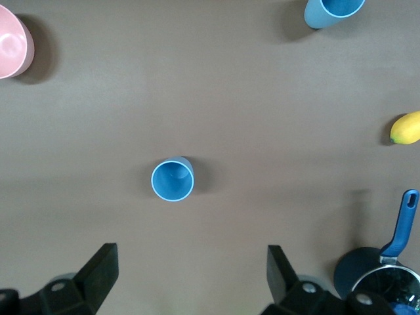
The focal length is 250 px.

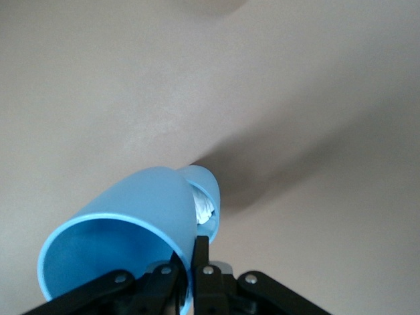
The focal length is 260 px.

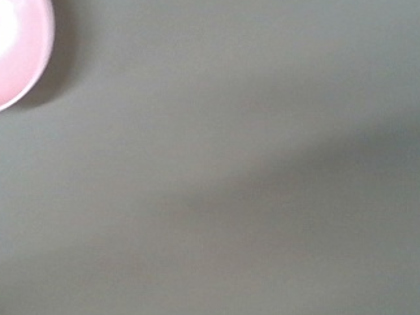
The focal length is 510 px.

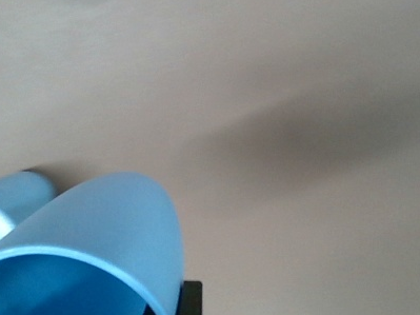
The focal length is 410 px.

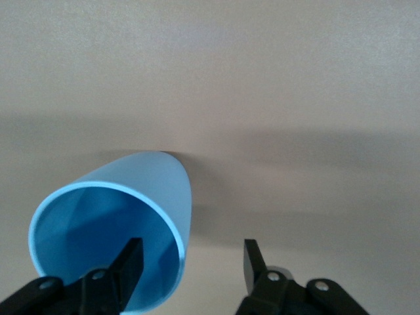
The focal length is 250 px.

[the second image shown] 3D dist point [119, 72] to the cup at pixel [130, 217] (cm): 26.2
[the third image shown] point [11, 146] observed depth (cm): 42.9
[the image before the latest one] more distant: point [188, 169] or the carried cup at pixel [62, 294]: point [188, 169]
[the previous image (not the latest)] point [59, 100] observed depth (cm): 40.4
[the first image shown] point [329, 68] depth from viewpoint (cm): 53.1
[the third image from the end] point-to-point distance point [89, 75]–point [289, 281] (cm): 26.3
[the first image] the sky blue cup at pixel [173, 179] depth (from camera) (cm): 56.2
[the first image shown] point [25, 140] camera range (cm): 55.6
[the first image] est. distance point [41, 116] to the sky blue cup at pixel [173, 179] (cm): 31.5
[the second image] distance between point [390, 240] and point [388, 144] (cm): 12.7
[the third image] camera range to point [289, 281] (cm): 47.7
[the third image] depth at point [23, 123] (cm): 42.7
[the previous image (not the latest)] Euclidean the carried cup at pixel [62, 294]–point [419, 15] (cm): 36.9
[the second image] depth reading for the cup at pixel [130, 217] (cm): 11.6
